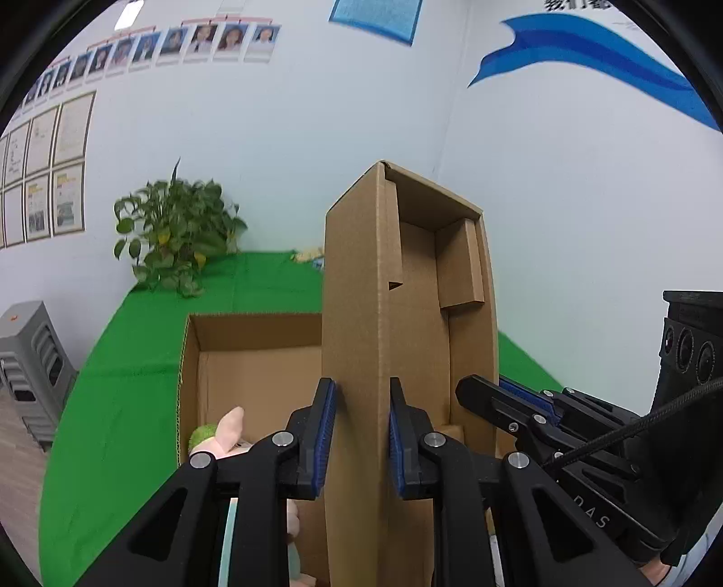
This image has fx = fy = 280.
Taking depth into account, pixel (472, 215) and pixel (212, 233) are 93.6 cm apart.
The 3D distance between pixel (159, 264) and pixel (593, 286) comes to 137.9 cm.
As far as I can tell, pixel (360, 172) is 113.8 cm from the camera.
Checking pixel (159, 264) against pixel (284, 384), the one with less depth is pixel (284, 384).
The distance from the camera to pixel (593, 286) is 63.2 cm.
